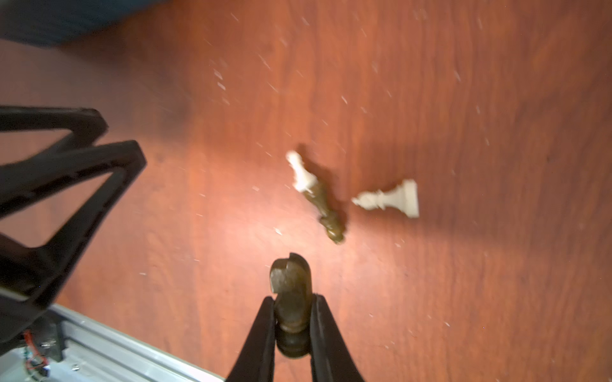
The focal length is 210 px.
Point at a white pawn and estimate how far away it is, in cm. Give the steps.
Position in the image: (300, 172)
Edges: (285, 155), (310, 188)
Size in the image = √((310 - 285)² + (188 - 155)²) = 41 px
Physical size ≈ 3.1 cm
Depth = focal length × physical size / size in the image = 210 × 3.1 / 41 = 15.9 cm
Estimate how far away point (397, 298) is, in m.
0.15
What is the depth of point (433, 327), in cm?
14.5
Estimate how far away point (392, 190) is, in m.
0.14
